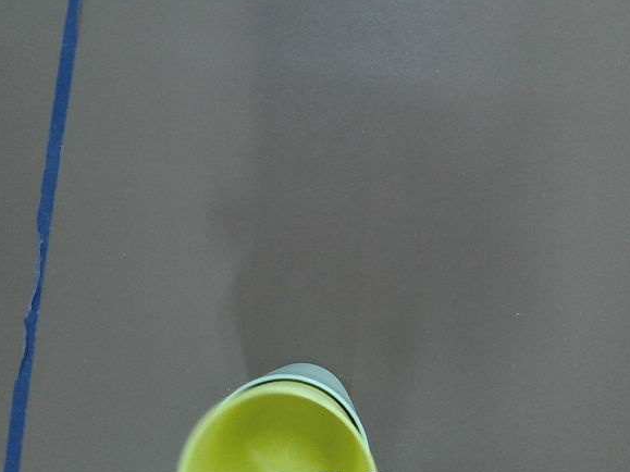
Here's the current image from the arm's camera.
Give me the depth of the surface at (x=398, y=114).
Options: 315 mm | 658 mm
315 mm
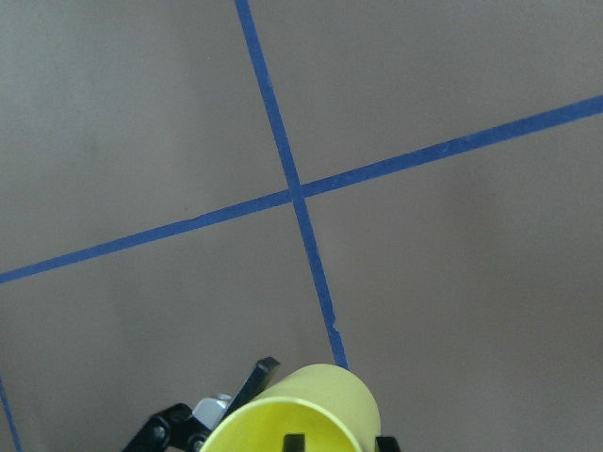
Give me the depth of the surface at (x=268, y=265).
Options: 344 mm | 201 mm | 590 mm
344 mm
